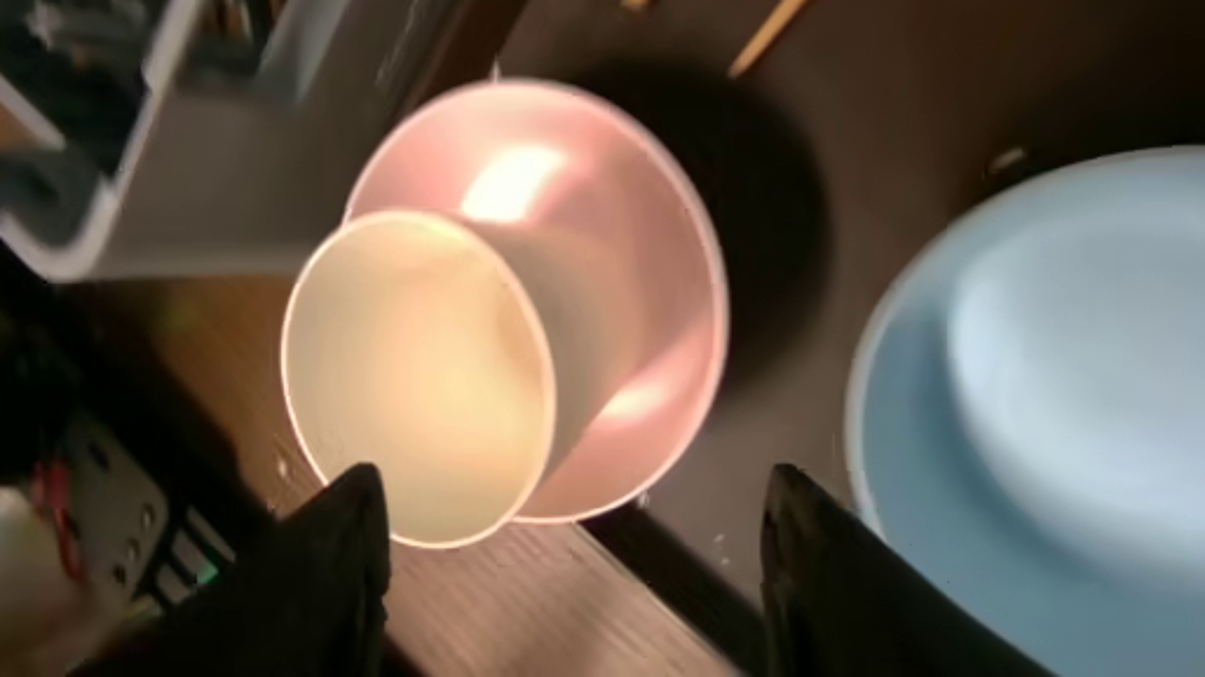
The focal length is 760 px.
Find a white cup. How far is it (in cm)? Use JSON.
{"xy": [418, 373], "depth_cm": 18.9}
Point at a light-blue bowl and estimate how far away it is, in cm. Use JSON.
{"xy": [1112, 397], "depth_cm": 18.8}
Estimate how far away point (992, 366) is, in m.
0.199
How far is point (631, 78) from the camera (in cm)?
23.6
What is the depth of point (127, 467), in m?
0.315
